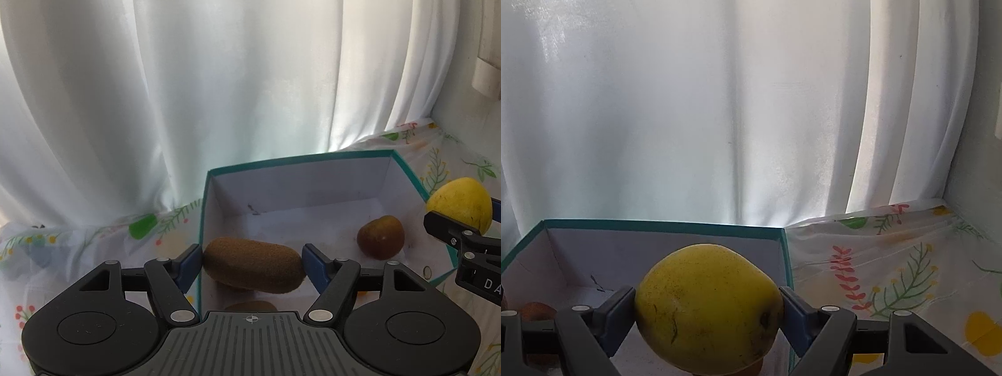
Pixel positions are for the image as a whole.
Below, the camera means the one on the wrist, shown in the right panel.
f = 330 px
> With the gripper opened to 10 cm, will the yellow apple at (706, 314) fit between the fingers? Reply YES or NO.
YES
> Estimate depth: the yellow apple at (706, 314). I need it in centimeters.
Roughly 10.6 cm.
